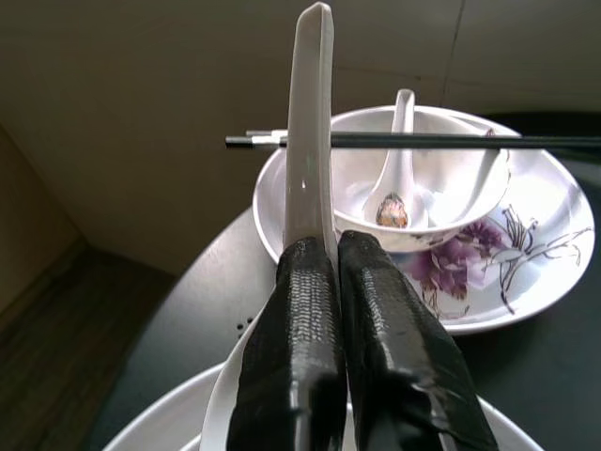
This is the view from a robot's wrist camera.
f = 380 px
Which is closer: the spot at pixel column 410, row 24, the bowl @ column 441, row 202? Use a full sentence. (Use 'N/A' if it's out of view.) Out of the spot at pixel column 410, row 24 and the bowl @ column 441, row 202, closest to the camera is the bowl @ column 441, row 202.
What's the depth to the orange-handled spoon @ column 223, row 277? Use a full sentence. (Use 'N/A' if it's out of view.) N/A
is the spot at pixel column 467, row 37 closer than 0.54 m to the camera Yes.
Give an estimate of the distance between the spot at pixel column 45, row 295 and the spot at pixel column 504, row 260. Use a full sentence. The spot at pixel column 45, row 295 and the spot at pixel column 504, row 260 sit about 1.221 m from each other.
